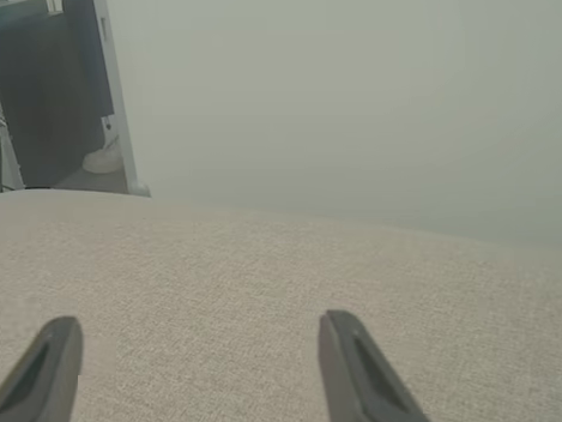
Prompt: Straight-line distance, the spot at pixel (x=264, y=131) to the spot at pixel (x=519, y=58)?
(1) 13.1cm
(2) 20.7cm
(3) 32.8cm
(4) 51.8cm
Response: 3

Prompt: Length of the straight line joining the spot at pixel (x=302, y=234) and the spot at pixel (x=245, y=157)?
(1) 43.8cm
(2) 105.8cm
(3) 68.1cm
Response: 1

Prompt: For the spot at pixel (x=302, y=234) and the spot at pixel (x=346, y=133), which is farther from the camera?
(1) the spot at pixel (x=346, y=133)
(2) the spot at pixel (x=302, y=234)
Response: 1

Prompt: Determine the distance from the spot at pixel (x=65, y=335) to the spot at pixel (x=402, y=10).
(1) 69.9cm
(2) 100.9cm
Response: 1

Prompt: What's the range from the camera to the spot at pixel (x=65, y=335)?
(1) 9.4cm
(2) 4.3cm
(3) 44.6cm
(4) 20.5cm
Response: 1

